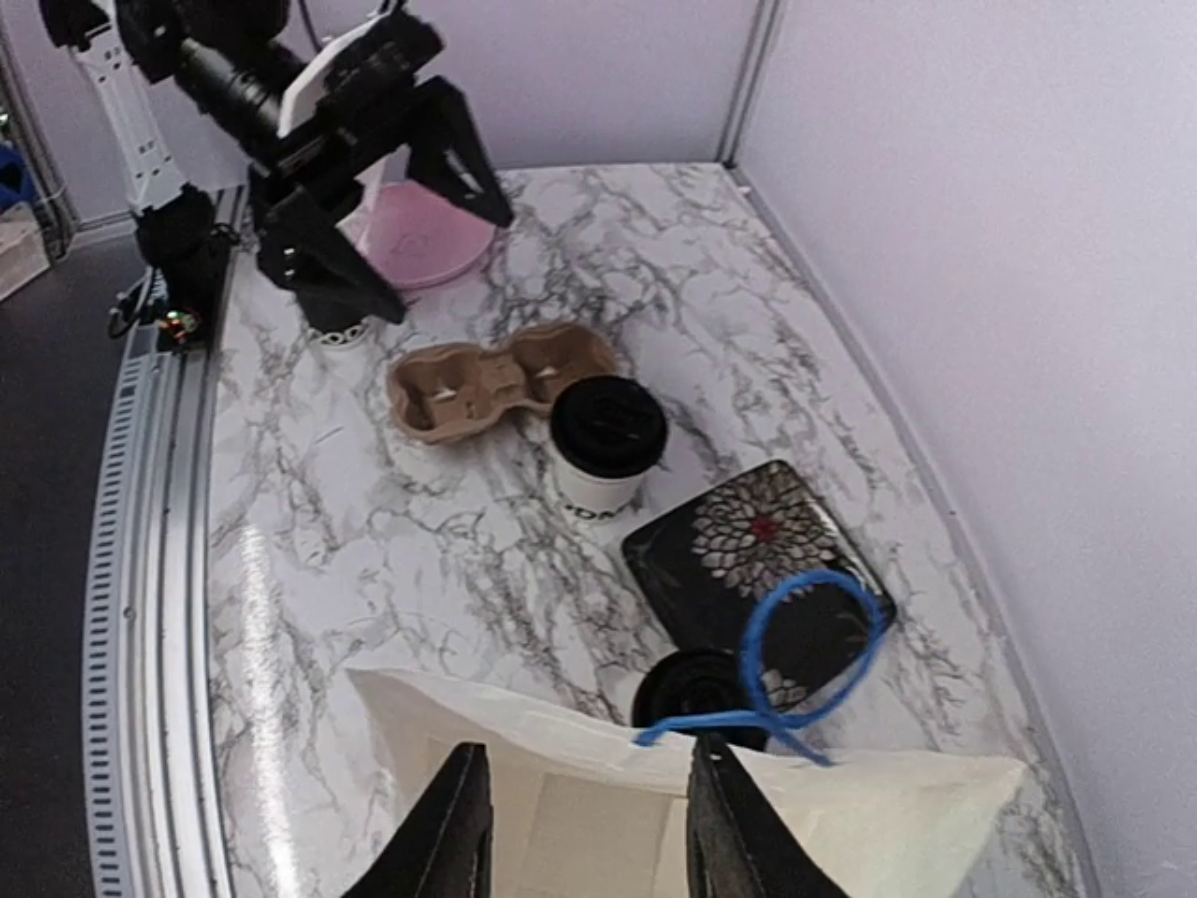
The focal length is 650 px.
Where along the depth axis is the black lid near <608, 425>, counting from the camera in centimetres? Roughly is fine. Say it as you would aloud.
forty-seven centimetres
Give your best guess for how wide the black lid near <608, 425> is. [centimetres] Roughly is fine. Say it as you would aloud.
eight centimetres
